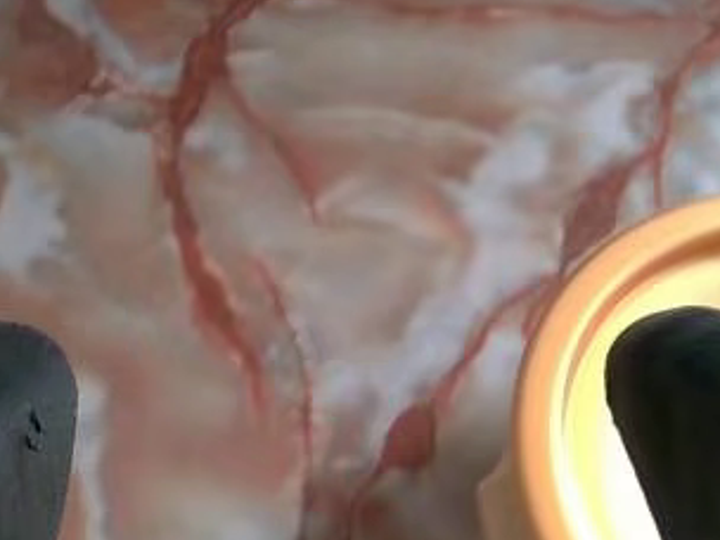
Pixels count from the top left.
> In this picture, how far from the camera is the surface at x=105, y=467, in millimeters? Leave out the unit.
262
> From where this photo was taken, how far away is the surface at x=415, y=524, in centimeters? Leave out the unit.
25.4
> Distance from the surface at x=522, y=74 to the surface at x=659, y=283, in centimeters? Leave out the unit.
12.1
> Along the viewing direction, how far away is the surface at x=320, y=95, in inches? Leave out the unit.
12.7
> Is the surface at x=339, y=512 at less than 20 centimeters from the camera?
no
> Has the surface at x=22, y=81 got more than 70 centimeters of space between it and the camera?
no
